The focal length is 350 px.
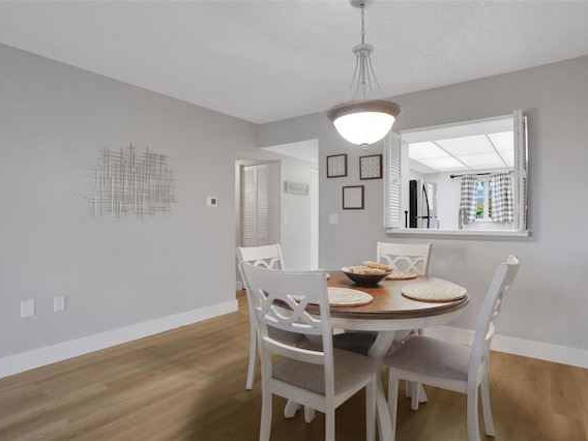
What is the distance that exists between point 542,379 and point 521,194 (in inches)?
53.0

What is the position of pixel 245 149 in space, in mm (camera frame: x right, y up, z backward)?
(-620, 917, -4540)

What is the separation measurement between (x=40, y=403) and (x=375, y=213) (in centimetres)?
305

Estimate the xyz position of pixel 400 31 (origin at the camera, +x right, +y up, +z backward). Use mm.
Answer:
(702, 1247, -2292)

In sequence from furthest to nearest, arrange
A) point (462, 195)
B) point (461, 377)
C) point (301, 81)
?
point (462, 195), point (301, 81), point (461, 377)

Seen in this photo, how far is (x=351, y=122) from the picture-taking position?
6.61ft

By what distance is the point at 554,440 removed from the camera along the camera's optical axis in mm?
1708

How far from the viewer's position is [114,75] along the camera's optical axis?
122 inches

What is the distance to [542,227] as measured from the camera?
2.75 meters

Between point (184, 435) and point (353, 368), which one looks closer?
point (353, 368)

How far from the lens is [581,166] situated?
2.60 meters

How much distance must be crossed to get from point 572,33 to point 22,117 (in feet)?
12.9

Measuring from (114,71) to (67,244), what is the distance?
151 centimetres

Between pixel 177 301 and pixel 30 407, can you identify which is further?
pixel 177 301

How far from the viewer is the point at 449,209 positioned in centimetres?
755

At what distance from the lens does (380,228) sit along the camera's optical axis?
11.8ft

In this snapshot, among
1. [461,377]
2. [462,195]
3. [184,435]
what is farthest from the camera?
[462,195]

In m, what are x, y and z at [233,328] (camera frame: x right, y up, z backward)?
(-0.62, -1.10, -3.58)

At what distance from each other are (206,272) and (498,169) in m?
6.04

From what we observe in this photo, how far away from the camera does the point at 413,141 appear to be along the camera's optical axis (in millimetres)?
3885

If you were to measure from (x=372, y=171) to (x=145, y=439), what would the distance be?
2941mm

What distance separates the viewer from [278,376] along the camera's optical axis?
5.01 feet

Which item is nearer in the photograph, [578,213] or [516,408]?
[516,408]
